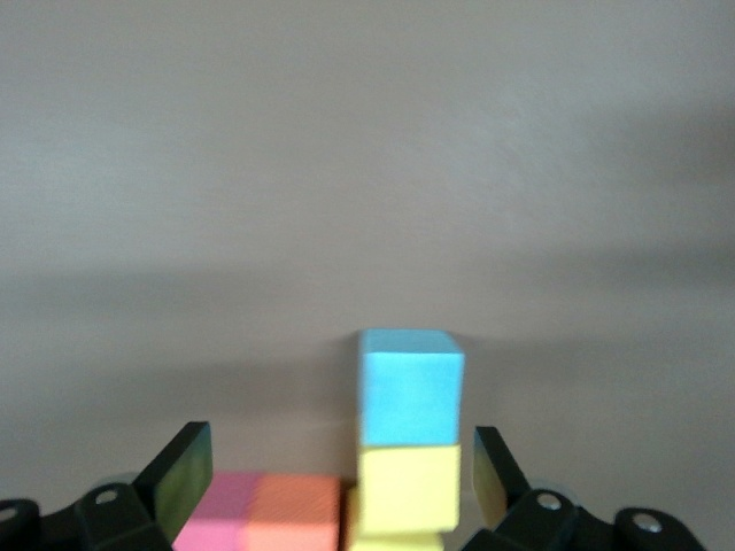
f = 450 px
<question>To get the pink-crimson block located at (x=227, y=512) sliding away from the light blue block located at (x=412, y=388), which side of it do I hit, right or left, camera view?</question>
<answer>right</answer>
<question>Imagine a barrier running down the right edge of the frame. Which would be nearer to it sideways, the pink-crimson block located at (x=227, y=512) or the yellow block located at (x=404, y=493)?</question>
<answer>the yellow block</answer>
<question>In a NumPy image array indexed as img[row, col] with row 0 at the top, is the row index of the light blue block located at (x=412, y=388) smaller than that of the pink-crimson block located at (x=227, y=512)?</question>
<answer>yes</answer>
